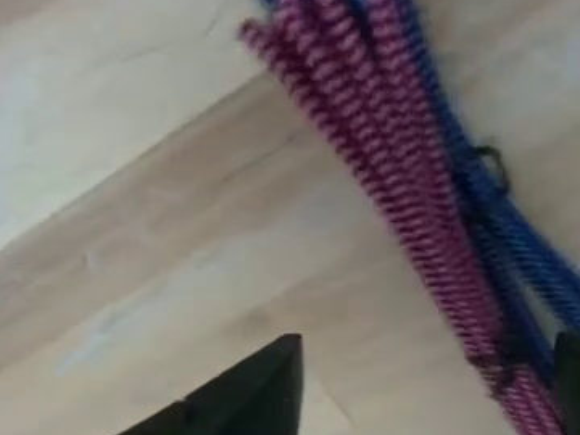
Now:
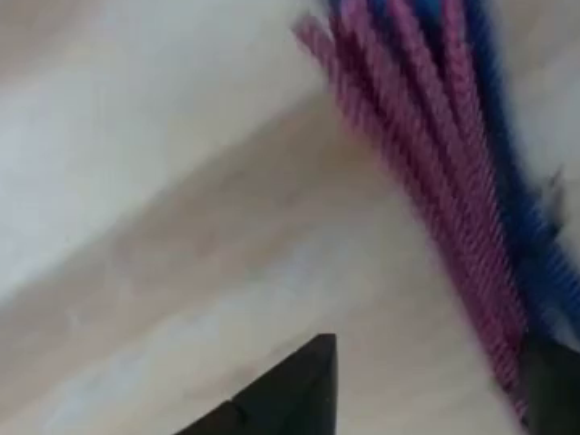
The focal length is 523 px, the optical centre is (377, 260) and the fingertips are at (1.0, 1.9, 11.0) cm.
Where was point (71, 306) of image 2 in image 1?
[88, 246]
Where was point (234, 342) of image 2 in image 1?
[242, 288]
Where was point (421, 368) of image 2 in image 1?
[404, 324]
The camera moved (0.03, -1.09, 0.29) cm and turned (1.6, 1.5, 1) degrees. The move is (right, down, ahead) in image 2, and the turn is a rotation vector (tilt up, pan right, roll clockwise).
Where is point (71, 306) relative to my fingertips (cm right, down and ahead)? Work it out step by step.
Match in image 1: (88, 246)
Lens distortion: small
With the camera's turn undone = (88, 246) rotated by (-1.6, -1.5, -1) degrees = (70, 266)
Disparity in y = 266 - 306 = -40 px
Pixels from centre = 266 - 260 = 6 px
Depth = (focal length * move down - pixels from centre * move ahead) / disparity = (523 * (-1.09) - 6 * 0.29) / (-40) = (-570.07 - 1.74) / (-40) = -571.81 / (-40) = 14.3 cm
Right of the camera = (x - centre x) * depth / focal length = (71 - 377) * 14.3 / 523 = -8.4 cm
Down from the camera = (y - centre y) * depth / focal length = (306 - 260) * 14.3 / 523 = 1.3 cm
From the fingertips = (right, down, depth) - fingertips = (-8.4, 1.3, 14.3) - (1.0, 1.9, 11.0) = (-9.4, -0.6, 3.3) cm
If I closed now, would that point be between the fingertips? no
